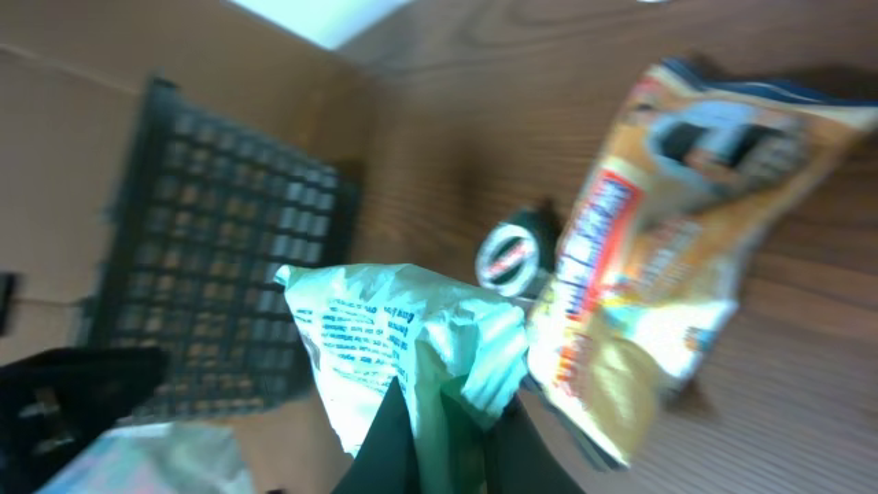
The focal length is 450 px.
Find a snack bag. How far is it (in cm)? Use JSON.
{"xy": [720, 150], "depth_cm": 18.6}
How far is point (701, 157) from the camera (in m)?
0.190
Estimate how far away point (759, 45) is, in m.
0.244
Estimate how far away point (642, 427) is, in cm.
22.0
